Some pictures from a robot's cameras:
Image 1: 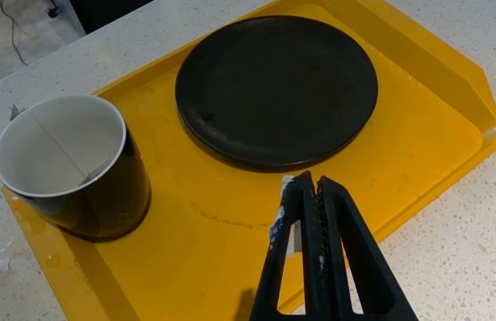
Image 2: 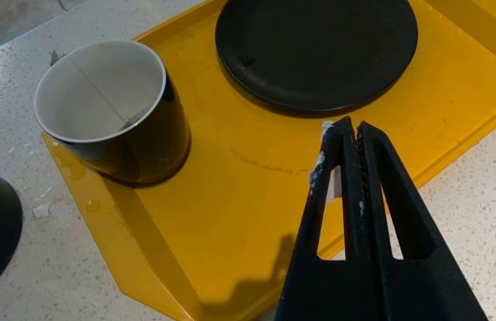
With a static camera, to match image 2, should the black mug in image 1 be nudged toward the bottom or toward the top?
toward the top

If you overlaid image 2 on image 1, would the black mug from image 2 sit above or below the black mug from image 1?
above

